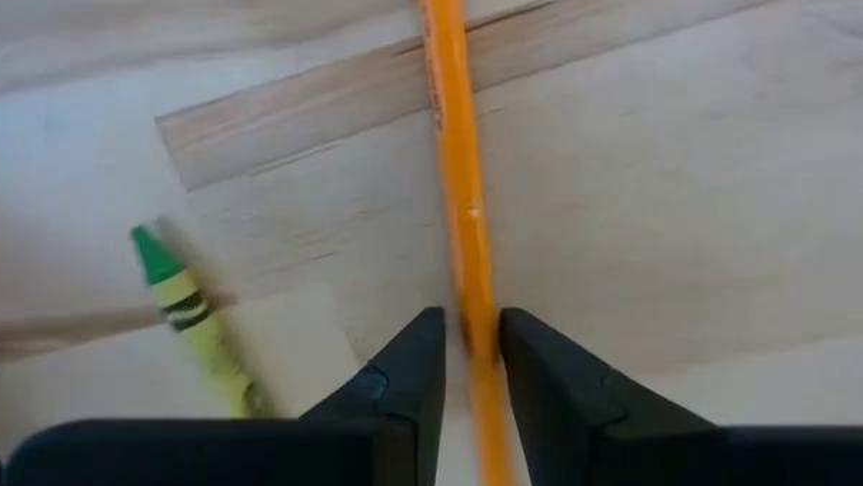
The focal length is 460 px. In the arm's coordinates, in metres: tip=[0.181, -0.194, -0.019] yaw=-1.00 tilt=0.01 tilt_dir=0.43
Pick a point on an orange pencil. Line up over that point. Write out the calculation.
Orange pencil: at (457, 203)
Where the gripper would land: (482, 330)
Error right in the picture ≈ -0.006 m
Error up in the picture ≈ 0.035 m
Picture right, in the arm's axes = (cos(yaw), sin(yaw)) = (cos(-1.00), sin(-1.00)) = (0.540, -0.841)
Picture up, in the arm's axes = (-sin(yaw), cos(yaw)) = (0.841, 0.540)
Move = error right × picture right + error up × picture up = -0.006 × (0.540, -0.841) + 0.035 × (0.841, 0.540) = (0.026, 0.024) m
Target = tip + move = (0.181, -0.194) + (0.026, 0.024) = (0.207, -0.170) m
Distance to move = √(0.026² + 0.024²) = 0.035 m
Lined up already (within 0.02 m)? 0.035 ≥ 0.02, so no
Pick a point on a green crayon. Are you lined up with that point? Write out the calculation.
Green crayon: at (193, 318)
Where the gripper would land: (482, 330)
Error right in the picture ≈ -0.059 m
Error up in the picture ≈ 0.010 m
Picture right, in the arm's axes = (cos(yaw), sin(yaw)) = (cos(-1.00), sin(-1.00)) = (0.540, -0.841)
Picture up, in the arm's axes = (-sin(yaw), cos(yaw)) = (0.841, 0.540)
Move = error right × picture right + error up × picture up = -0.059 × (0.540, -0.841) + 0.010 × (0.841, 0.540) = (-0.023, 0.055) m
Target = tip + move = (0.181, -0.194) + (-0.023, 0.055) = (0.158, -0.139) m
Distance to move = √((-0.023)² + 0.055²) = 0.060 m
Lined up (within 0.02 m)? 0.060 ≥ 0.02, so no
